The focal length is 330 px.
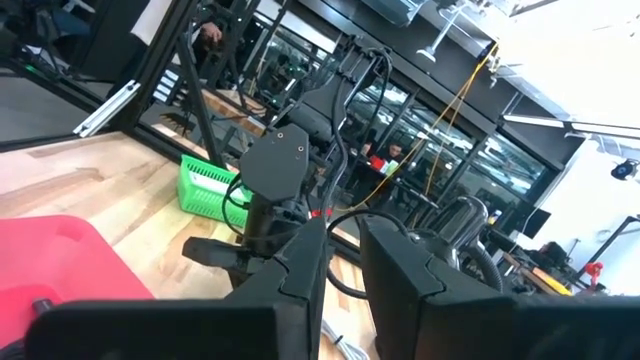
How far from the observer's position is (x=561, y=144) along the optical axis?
4511mm

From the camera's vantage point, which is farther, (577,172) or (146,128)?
(577,172)

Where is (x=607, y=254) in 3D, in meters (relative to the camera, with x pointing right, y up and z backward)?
(3.021, -0.805, -3.357)

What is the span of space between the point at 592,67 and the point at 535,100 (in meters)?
0.990

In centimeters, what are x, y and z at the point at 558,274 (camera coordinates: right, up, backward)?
(241.4, -97.4, -322.9)

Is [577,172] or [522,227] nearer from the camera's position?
[522,227]

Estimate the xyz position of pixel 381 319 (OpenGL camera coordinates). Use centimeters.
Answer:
(1.6, -3.6, -8.2)

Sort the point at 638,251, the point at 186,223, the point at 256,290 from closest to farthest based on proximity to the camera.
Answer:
the point at 256,290, the point at 186,223, the point at 638,251

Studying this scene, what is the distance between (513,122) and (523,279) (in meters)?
2.202

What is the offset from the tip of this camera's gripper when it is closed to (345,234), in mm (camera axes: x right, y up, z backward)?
(63, -133, -759)

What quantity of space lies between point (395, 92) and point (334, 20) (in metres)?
1.231

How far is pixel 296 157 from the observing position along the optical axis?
309 mm

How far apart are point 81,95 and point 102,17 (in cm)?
275.5

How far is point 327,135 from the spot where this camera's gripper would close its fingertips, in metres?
0.283

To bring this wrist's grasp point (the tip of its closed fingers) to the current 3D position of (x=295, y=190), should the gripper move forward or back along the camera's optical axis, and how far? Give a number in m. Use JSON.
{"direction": "forward", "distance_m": 0.191}

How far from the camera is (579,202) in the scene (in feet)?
14.101

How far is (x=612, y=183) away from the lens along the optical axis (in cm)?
418.1

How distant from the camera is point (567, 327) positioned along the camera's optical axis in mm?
36

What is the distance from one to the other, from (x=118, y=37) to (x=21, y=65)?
2.627 m

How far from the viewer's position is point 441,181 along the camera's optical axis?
15.089 ft

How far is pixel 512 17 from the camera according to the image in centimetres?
331.3

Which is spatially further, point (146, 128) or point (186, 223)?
point (146, 128)

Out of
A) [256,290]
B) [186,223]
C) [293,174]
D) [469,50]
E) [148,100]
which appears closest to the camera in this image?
[256,290]

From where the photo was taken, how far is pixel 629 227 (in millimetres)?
3326

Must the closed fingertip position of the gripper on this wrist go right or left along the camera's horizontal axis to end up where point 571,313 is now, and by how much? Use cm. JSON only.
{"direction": "right", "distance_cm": 1.7}

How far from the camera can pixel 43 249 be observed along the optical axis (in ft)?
0.894

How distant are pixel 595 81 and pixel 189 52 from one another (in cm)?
428.8
